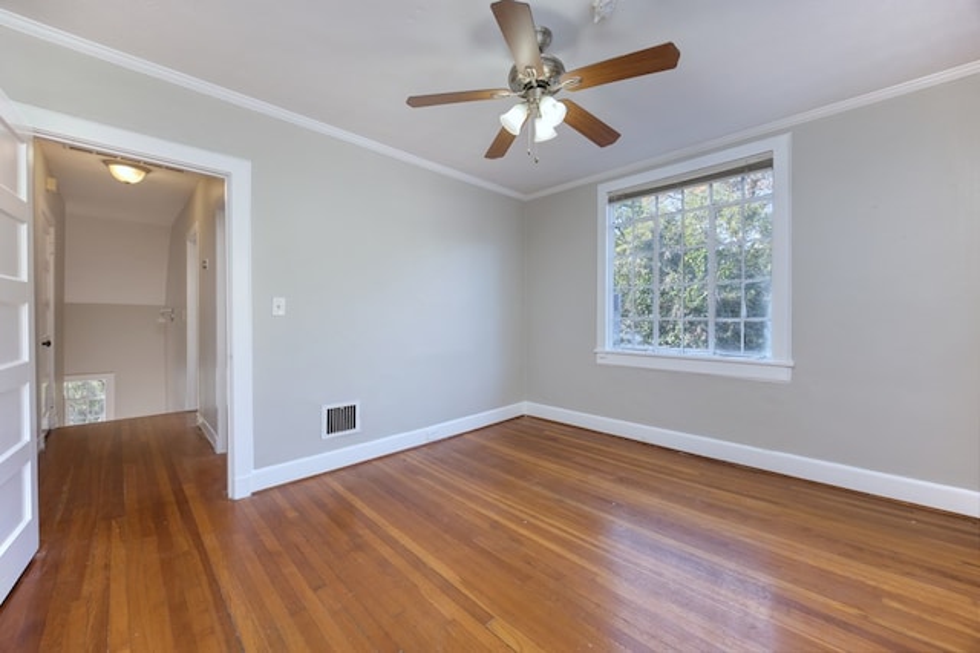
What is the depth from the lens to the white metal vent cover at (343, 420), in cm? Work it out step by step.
Opposite edges: (322, 420), (360, 420)
Actual span across the view ≈ 28.6 cm
Apparent span = 360 - 322 = 38 px
Focal length ≈ 400 px
Depth = focal length · actual span / apparent span = 400 · 28.6 / 38 = 301.1 cm
